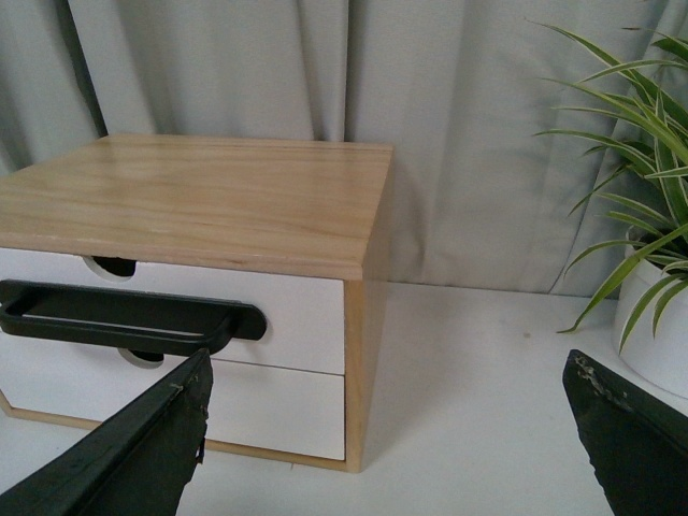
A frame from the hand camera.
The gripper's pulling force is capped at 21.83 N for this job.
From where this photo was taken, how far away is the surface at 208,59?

0.488 meters.

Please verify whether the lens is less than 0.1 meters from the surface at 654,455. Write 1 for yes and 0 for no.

1

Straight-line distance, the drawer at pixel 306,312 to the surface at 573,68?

0.383 meters.

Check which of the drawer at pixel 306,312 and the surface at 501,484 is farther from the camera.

The surface at 501,484.

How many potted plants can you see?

one

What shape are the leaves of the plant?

long, thin and pointed

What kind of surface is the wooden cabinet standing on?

a plain white surface

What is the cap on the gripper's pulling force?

21.83 N

